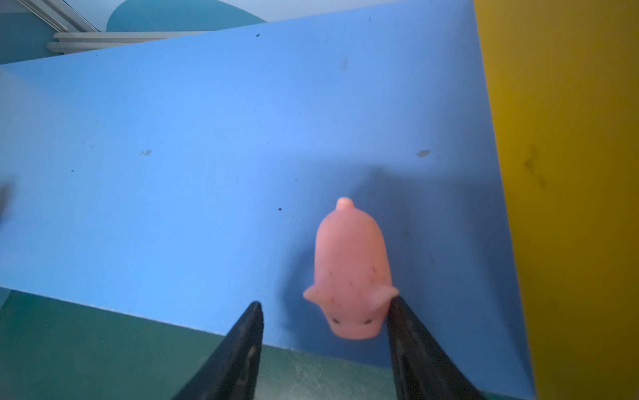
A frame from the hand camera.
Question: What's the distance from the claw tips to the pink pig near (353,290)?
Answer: 1.0 in

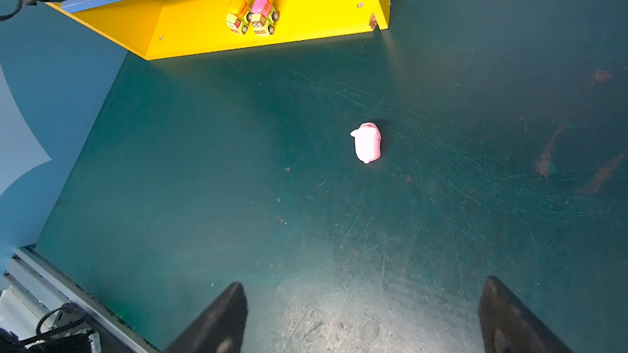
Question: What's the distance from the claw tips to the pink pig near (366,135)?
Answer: 9.2 in

